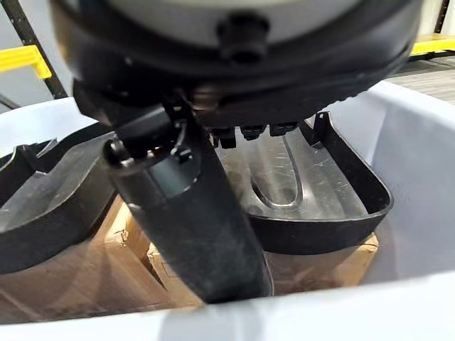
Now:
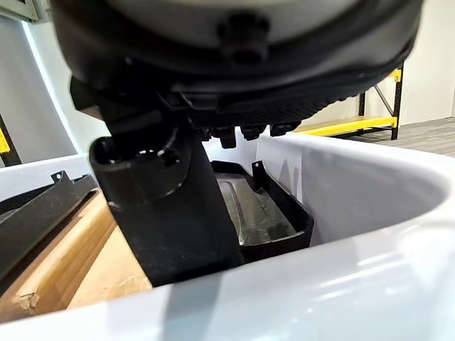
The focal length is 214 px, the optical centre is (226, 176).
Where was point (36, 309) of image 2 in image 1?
[127, 242]
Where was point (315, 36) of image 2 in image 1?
on the gripper
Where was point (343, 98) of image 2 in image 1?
on the gripper
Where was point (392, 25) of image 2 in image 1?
on the gripper
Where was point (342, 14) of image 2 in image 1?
on the gripper
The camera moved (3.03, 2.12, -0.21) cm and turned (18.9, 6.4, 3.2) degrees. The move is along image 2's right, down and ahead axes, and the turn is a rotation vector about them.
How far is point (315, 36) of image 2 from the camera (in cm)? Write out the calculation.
Same point in image 1: it moves with the camera, so can't triangulate
Estimated depth: about 4.6 cm
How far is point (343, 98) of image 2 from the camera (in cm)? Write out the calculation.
Same point in image 1: it moves with the camera, so can't triangulate
Estimated depth: about 6.4 cm
